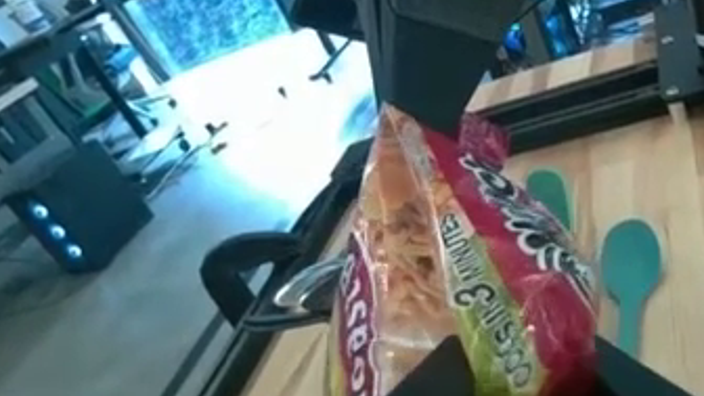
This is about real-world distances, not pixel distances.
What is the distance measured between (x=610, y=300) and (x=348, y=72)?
4.23 m

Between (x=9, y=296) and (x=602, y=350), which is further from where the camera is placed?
(x=9, y=296)

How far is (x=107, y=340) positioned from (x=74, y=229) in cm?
90.0

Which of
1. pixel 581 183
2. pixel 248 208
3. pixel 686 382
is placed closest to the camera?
pixel 686 382

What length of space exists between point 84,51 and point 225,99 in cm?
91.3

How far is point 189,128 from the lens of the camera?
15.726 feet

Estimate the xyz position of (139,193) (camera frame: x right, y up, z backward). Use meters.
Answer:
(-1.141, 0.013, -3.971)

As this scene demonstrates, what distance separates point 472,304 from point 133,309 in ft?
10.28

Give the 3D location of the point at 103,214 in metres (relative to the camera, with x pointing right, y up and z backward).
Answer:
(-1.259, -0.097, -3.762)

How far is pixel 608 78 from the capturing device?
58.1 cm

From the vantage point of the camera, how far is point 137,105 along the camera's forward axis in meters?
5.12

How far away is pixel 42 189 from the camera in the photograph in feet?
11.64

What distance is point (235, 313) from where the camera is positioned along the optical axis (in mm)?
617

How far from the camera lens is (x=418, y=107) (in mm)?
169

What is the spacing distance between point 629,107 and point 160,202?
3.83 m

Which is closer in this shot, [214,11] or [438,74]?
[438,74]

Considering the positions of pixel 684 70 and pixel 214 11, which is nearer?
pixel 684 70

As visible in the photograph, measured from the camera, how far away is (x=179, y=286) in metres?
3.04

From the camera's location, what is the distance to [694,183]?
42.4 cm

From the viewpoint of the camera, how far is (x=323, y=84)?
4493 millimetres

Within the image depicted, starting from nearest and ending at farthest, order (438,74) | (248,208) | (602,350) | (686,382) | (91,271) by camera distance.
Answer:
(602,350) < (438,74) < (686,382) < (248,208) < (91,271)

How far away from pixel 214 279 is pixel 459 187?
1.654 feet

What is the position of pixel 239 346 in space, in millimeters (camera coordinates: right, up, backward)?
(-80, -109, -508)
